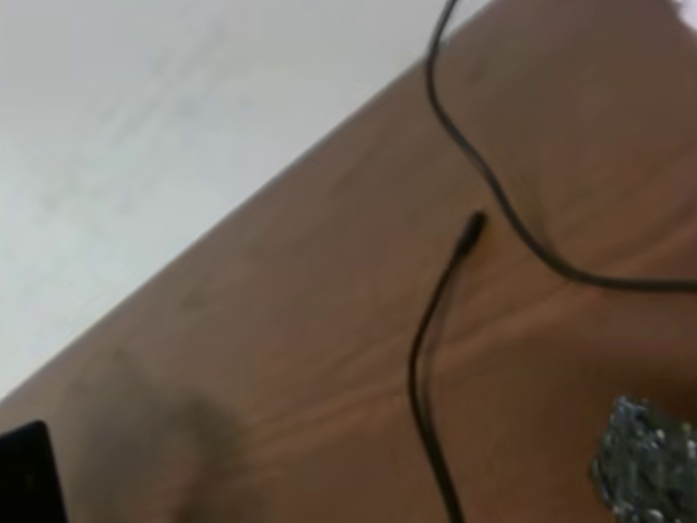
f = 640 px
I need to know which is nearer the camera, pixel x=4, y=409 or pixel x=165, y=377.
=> Pixel x=165, y=377 is nearer.
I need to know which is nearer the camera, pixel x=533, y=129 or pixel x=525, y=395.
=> Pixel x=525, y=395 is nearer.
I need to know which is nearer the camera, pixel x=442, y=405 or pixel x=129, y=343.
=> Pixel x=442, y=405 is nearer.
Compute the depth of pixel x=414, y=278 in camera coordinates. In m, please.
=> Roughly 0.395 m.
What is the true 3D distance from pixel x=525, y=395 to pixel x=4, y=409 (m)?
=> 0.705 m
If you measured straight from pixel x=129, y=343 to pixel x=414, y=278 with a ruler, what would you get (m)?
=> Somewhere around 0.352 m.
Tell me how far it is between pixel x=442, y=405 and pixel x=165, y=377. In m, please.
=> 0.289 m or so.
